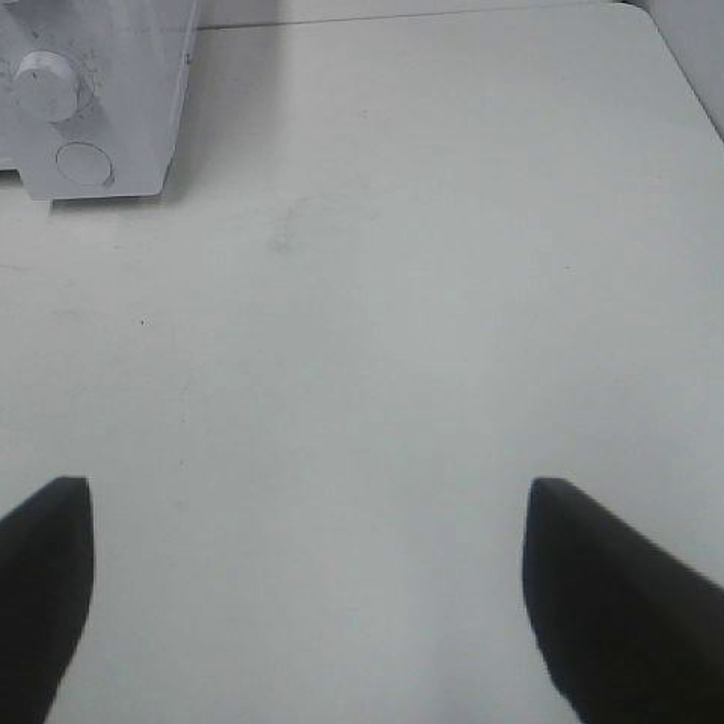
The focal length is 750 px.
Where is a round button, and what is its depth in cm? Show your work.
Position in the image: (47, 83)
Edges: (48, 52), (48, 121)
Apparent span = 121 - 52 = 69 px
True span: about 3.9 cm
Depth = focal length * true span / apparent span = 750 * 3.9 / 69 = 42.4 cm
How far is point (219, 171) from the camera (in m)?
0.556
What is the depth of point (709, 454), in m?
0.381
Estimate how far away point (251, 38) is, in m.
0.671
